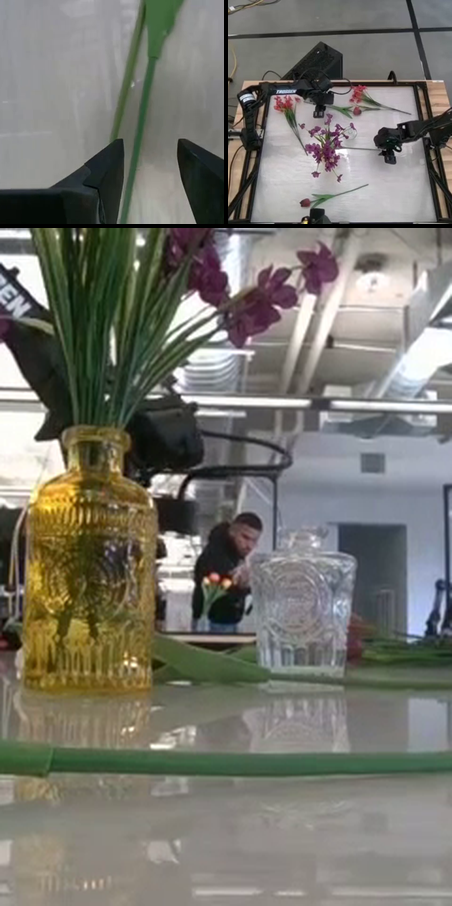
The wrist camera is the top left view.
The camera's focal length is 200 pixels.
Tell me the horizontal and vertical moves to align the end effector with the green stem at column 142, row 106.
Slide 0.2 inches to the left and 0.7 inches up.
Along the gripper's pointing direction, how far is the fingertip plane from the green stem at column 142, row 106?
Estimated 0.7 inches.
